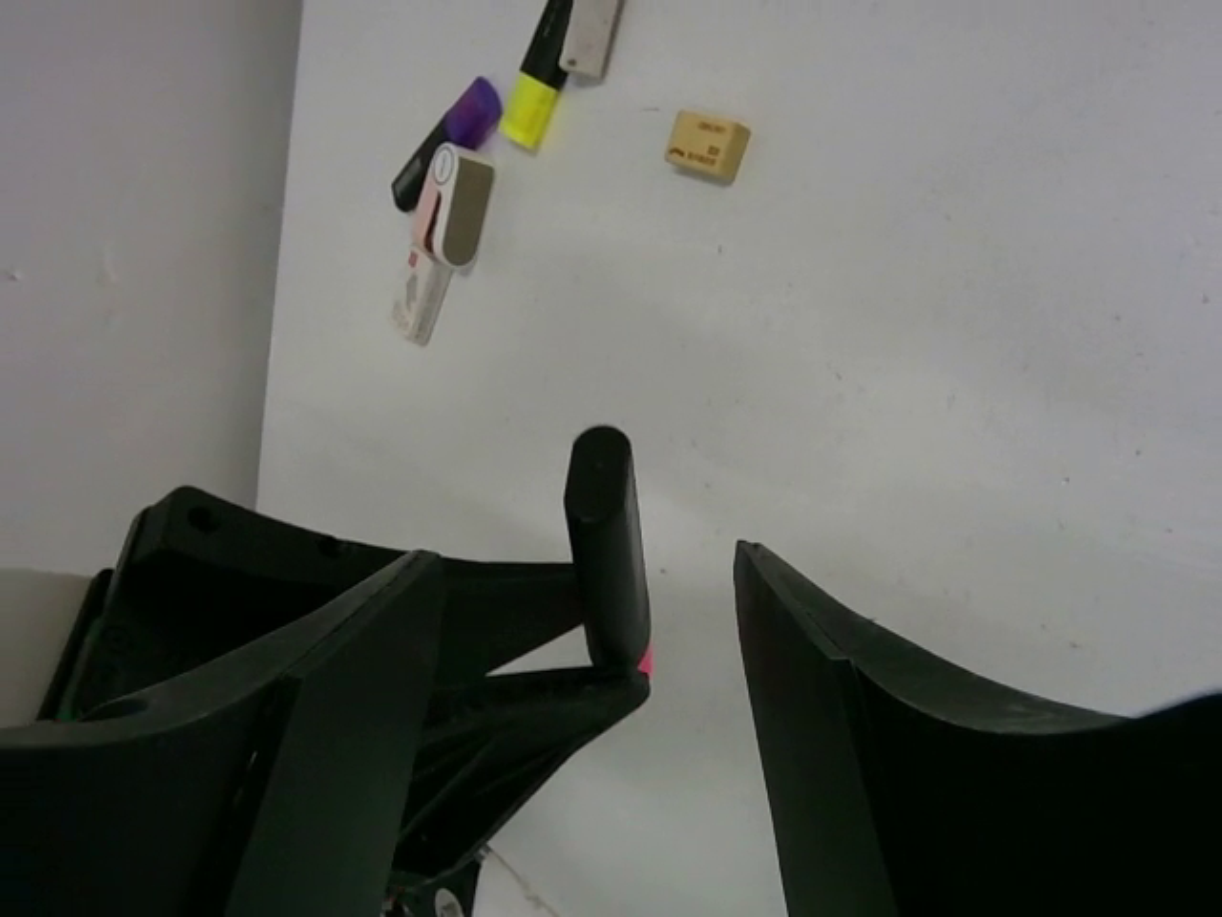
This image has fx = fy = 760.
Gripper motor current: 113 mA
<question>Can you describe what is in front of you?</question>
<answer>I'm looking down at a pale, slightly speckled surface with a few small items near the top, including a tan block, a yellow-and-black marker, a purple-and-black one and a white-and-pink item. Black gripper jaws come in from the bottom of the view. Another black mechanical part reaches in from the left, with a dark cylindrical piece at its end.</answer>
<question>In this picture, how far from the camera is the thing near (610, 514)?</question>
<answer>0.145 meters</answer>
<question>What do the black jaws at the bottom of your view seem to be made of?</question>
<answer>They seem to be made of black plastic.</answer>
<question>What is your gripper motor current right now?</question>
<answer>113 mA</answer>
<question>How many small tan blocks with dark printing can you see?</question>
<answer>Just one.</answer>
